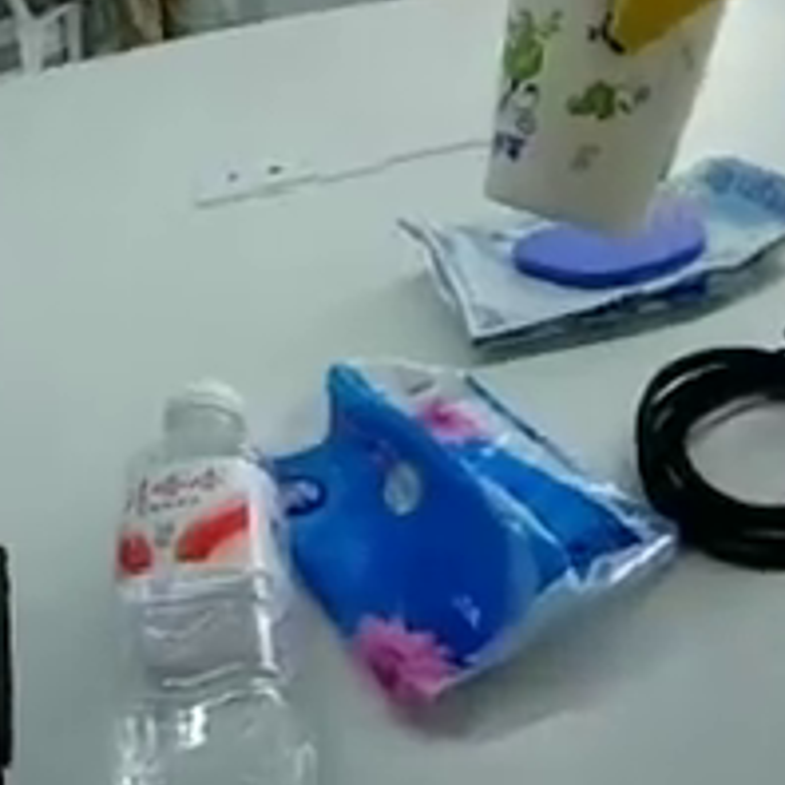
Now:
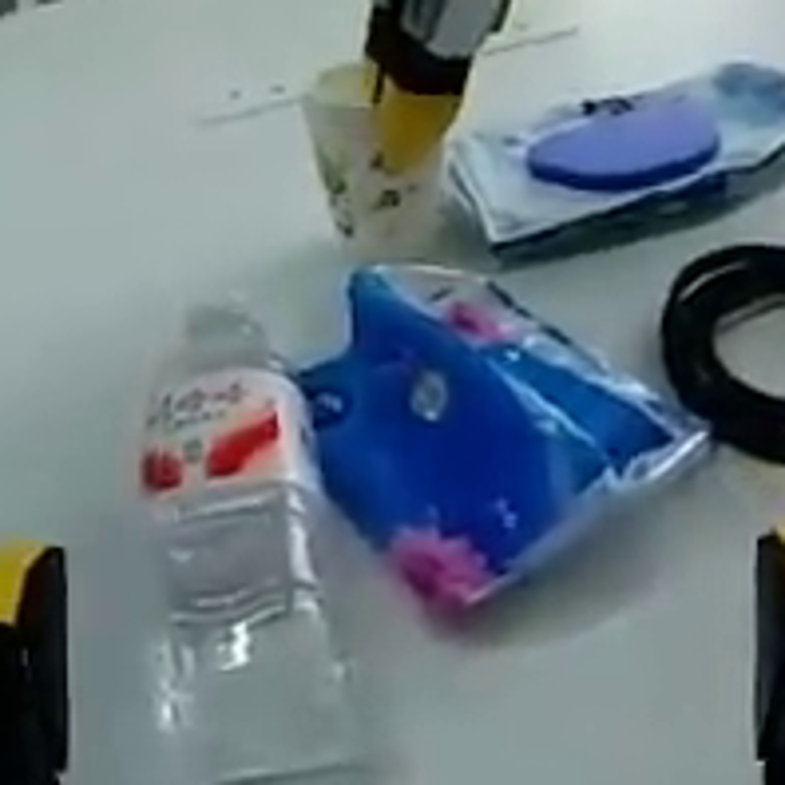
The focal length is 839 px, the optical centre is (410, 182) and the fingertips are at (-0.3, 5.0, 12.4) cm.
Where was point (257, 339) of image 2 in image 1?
[235, 428]
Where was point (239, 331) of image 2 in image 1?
[217, 420]
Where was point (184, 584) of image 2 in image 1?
[151, 663]
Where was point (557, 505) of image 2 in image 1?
[519, 603]
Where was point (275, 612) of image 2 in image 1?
[236, 696]
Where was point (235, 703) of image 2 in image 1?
[195, 779]
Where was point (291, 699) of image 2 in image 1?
[250, 778]
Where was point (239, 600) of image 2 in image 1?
[204, 682]
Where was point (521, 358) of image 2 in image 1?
[494, 455]
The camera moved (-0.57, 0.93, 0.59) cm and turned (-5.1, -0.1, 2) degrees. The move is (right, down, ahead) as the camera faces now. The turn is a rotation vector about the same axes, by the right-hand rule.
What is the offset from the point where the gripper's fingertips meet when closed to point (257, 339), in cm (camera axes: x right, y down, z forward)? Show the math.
In image 1: (235, 428)
Lens distortion: too large to triangulate
Depth by eye ≈ 28.5 cm
Right of the camera ≈ -5.3 cm
Down from the camera ≈ 5.5 cm
From the fingertips = (right, down, depth) - fingertips = (-5.3, 5.5, 28.5) - (-0.3, 5.0, 12.4) = (-5.0, 0.5, 16.1) cm
Between the fingers? no
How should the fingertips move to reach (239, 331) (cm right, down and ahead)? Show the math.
In image 1: (217, 420)
Lens distortion: too large to triangulate
Depth by eye ≈ 29.0 cm
Right of the camera ≈ -6.1 cm
Down from the camera ≈ 5.3 cm
From the fingertips = (right, down, depth) - fingertips = (-6.1, 5.3, 29.0) - (-0.3, 5.0, 12.4) = (-5.8, 0.3, 16.6) cm
Between the fingers? no
